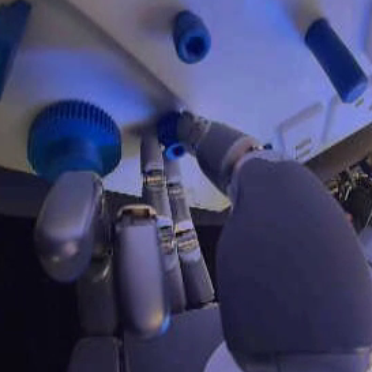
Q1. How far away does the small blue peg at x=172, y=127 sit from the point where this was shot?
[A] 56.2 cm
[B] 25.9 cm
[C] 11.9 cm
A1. C

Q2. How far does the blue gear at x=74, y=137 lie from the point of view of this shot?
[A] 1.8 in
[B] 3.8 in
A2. B

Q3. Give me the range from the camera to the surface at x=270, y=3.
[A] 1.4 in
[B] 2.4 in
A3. B

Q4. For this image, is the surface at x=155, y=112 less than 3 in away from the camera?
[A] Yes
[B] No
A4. B

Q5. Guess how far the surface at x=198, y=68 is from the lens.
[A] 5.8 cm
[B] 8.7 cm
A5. B

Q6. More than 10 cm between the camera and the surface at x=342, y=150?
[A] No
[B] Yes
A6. B

